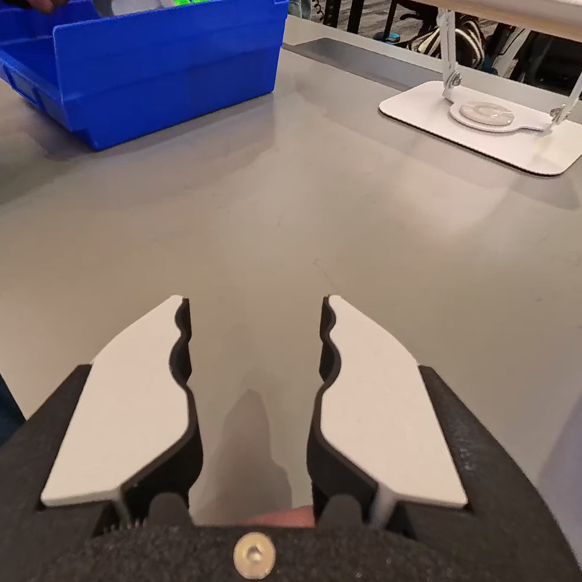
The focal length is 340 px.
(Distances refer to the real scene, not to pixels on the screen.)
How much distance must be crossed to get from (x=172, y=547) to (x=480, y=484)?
0.056m

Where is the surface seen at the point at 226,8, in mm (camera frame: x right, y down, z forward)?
(-69, -285, 368)

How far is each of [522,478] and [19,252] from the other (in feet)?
1.028

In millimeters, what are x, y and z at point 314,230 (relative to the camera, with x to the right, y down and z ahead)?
(18, -49, 295)

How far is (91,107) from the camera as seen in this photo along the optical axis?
31.8cm

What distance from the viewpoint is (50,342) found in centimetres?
19.3

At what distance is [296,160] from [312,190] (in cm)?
5.7

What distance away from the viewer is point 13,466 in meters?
0.056

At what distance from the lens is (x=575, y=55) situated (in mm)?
1412

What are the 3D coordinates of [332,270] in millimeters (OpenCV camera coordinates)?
(30, -14, 264)

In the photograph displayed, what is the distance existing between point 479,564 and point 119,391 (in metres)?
0.077

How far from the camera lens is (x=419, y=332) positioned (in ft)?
0.759

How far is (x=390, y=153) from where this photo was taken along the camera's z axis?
401 mm

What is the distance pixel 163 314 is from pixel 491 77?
69.3cm

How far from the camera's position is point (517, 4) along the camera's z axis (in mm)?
327

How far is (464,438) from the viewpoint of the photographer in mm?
73

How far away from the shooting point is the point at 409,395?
83 millimetres
